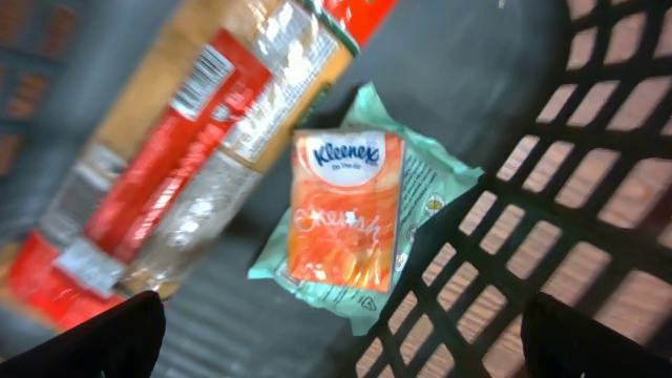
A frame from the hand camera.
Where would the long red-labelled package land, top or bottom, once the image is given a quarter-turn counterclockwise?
bottom
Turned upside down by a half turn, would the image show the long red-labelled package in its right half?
yes
